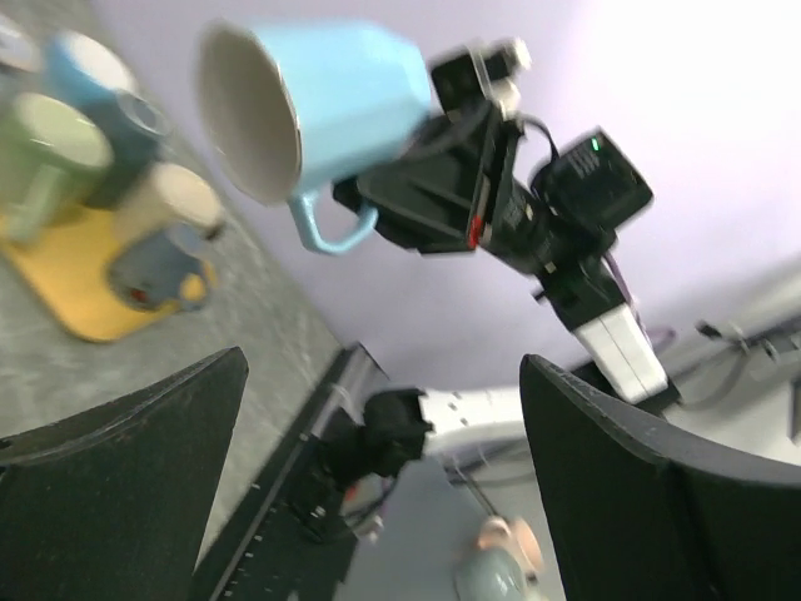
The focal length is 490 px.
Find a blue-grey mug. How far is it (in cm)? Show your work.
Location: (148, 274)
Endpoints: (108, 266), (204, 266)
Size in pixels = 204 - 108 = 96 px
True size ≈ 9.3 cm
Depth = focal length · true size / size in pixels = 490 · 9.3 / 96 = 47.5 cm
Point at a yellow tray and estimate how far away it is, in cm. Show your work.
Location: (63, 266)
Endpoints: (52, 227), (130, 333)
Size in pixels = √((130 - 52)² + (333 - 227)²) = 132 px
True size ≈ 12.5 cm
Depth = focal length · true size / size in pixels = 490 · 12.5 / 132 = 46.4 cm
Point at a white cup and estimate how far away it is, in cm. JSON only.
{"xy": [170, 194], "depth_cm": 50.6}
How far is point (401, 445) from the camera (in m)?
0.547
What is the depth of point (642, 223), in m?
0.761
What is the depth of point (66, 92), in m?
0.486
